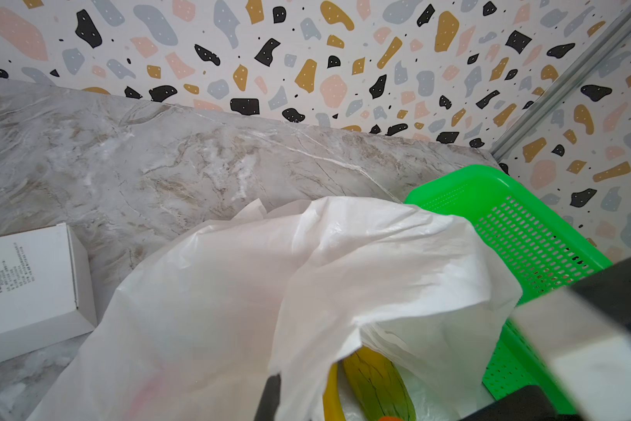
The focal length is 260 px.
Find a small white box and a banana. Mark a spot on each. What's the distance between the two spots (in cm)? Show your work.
Small white box: at (10, 286), depth ≈ 21.7 cm
Banana: at (374, 378), depth ≈ 25.4 cm
Gap in the image plane ≈ 32.9 cm
Depth gap = 25.4 − 21.7 = 3.7 cm
Straight-line distance = √(gap in the image plane² + depth gap²) = √(32.9² + 3.7²) = 33.1 cm
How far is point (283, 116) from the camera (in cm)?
54.2
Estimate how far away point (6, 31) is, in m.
0.371
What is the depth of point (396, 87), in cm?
53.1
